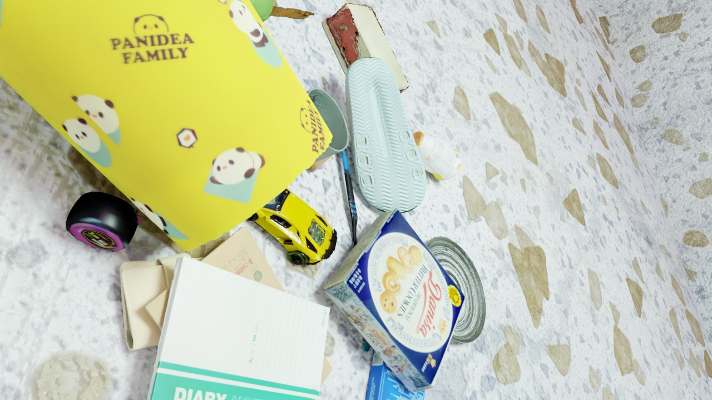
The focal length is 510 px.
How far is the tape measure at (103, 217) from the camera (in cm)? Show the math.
Opposite edges: (72, 206), (133, 236)
True size parallel to the image plane ≈ 6.1 cm
Size in pixels = √((133 − 72)² + (236 − 206)²) = 68 px
Depth = focal length × true size ÷ size in pixels = 510 × 6.1 ÷ 68 = 45.8 cm
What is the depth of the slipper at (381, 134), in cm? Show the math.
Opposite edges: (357, 59), (405, 212)
True size parallel to the image plane ≈ 24.9 cm
Size in pixels = √((405 − 357)² + (212 − 59)²) = 160 px
Depth = focal length × true size ÷ size in pixels = 510 × 24.9 ÷ 160 = 79.4 cm
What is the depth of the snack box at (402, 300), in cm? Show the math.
Opposite edges: (347, 254), (441, 364)
True size parallel to the image plane ≈ 19.7 cm
Size in pixels = √((441 − 347)² + (364 − 254)²) = 145 px
Depth = focal length × true size ÷ size in pixels = 510 × 19.7 ÷ 145 = 69.3 cm
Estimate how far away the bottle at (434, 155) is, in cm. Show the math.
Opposite edges: (412, 134), (459, 170)
True size parallel to the image plane ≈ 10.5 cm
Size in pixels = √((459 − 412)² + (170 − 134)²) = 59 px
Depth = focal length × true size ÷ size in pixels = 510 × 10.5 ÷ 59 = 90.8 cm
